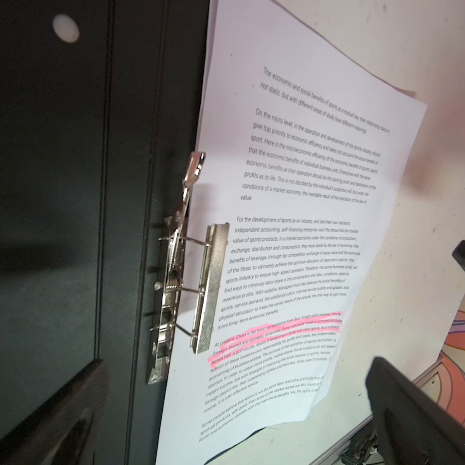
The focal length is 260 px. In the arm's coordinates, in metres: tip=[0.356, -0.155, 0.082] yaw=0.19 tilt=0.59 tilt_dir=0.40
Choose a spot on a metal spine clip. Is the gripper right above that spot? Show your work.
Metal spine clip: at (170, 286)
Spot straight below the gripper: (169, 295)
Gap right in the image ≈ 0.000 m
Gap up in the image ≈ 0.005 m
Image right, in the arm's axes = (cos(yaw), sin(yaw)) = (cos(0.19), sin(0.19)) = (0.982, 0.189)
Image up, in the arm's axes = (-sin(yaw), cos(yaw)) = (-0.189, 0.982)
Move = gap right × image right + gap up × image up = 0.000 × (0.982, 0.189) + 0.005 × (-0.189, 0.982) = (-0.001, 0.005) m
Target = tip + move = (0.356, -0.155) + (-0.001, 0.005) = (0.355, -0.150) m
Distance to move = √((-0.001)² + 0.005²) = 0.005 m
Lined up (within 0.02 m)? 0.005 < 0.02, so yes
